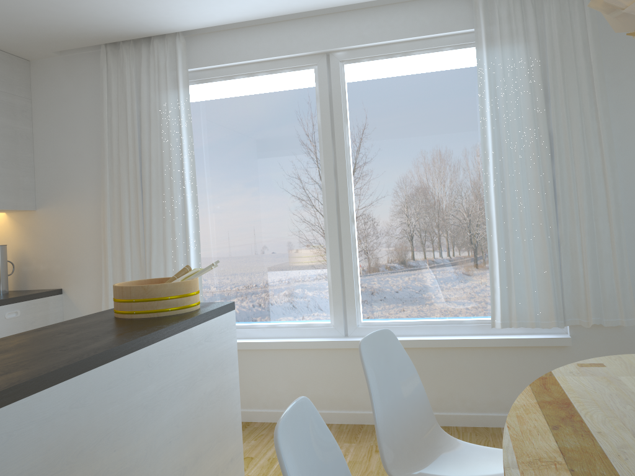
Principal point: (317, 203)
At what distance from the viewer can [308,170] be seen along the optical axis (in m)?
3.77

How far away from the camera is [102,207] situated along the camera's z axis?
3.96 metres

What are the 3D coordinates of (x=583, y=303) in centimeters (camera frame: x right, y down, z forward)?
(153, 58, 316)

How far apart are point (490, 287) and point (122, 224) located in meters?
2.52

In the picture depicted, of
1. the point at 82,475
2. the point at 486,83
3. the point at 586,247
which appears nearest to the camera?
the point at 82,475

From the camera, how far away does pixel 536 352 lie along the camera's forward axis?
130 inches

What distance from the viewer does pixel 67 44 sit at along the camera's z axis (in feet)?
12.9

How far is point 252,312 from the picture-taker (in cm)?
384

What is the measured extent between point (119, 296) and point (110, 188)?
1795 mm

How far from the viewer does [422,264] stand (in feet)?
11.7

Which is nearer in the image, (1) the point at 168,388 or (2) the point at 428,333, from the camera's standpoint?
(1) the point at 168,388

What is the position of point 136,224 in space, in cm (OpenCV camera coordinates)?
(-129, 15, 389)

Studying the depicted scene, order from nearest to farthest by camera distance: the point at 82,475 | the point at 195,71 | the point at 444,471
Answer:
the point at 82,475
the point at 444,471
the point at 195,71

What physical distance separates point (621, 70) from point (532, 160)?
74 cm

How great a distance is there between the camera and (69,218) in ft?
13.5

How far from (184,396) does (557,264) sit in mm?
2209

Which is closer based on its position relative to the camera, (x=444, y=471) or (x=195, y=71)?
(x=444, y=471)

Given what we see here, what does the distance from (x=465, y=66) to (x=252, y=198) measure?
1676 millimetres

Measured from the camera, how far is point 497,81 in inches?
132

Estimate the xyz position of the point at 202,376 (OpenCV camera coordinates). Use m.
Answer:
(-0.48, 0.72, 2.29)

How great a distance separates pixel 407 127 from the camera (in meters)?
3.62

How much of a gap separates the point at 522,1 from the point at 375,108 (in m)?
1.10

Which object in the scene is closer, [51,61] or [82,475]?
[82,475]
